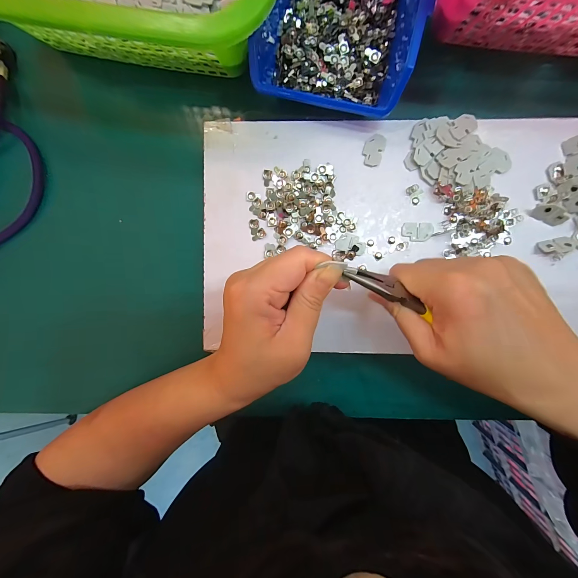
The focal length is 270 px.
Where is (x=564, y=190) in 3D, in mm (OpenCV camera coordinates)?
(231, -83, 222)

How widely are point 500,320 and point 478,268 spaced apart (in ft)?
0.10

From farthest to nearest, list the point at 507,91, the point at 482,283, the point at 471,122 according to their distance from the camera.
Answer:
the point at 507,91, the point at 471,122, the point at 482,283

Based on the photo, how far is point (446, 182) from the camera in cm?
22.6

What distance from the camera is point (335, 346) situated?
24.2 cm

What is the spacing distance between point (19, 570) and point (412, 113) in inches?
18.90

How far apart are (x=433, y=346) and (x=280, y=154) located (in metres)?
0.20

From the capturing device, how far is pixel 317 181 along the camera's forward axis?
232 mm

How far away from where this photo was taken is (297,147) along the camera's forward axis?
237mm

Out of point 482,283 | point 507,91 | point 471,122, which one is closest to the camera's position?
point 482,283

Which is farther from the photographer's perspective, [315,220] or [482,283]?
[315,220]

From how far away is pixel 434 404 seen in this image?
241mm

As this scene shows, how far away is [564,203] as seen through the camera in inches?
8.85

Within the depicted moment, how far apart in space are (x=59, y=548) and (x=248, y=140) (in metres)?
0.34

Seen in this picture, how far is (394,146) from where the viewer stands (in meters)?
0.23

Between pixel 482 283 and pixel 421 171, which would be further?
pixel 421 171

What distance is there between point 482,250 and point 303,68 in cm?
22.3

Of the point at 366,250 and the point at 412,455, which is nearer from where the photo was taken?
the point at 412,455

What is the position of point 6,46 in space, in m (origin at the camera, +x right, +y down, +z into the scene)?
(-0.265, -0.227, 0.249)

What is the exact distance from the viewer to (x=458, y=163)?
0.735ft

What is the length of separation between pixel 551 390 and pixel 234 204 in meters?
0.25

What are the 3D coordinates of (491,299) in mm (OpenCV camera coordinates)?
(114, 6, 149)

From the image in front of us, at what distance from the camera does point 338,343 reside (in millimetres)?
242
